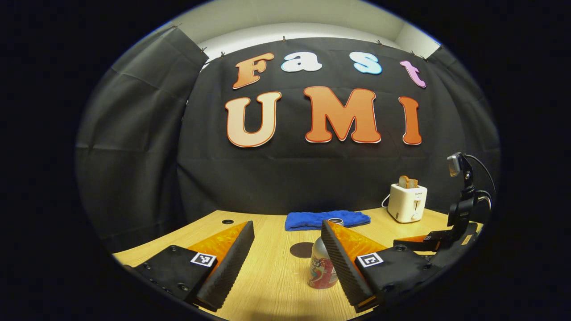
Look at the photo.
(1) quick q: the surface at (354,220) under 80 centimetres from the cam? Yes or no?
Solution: Yes.
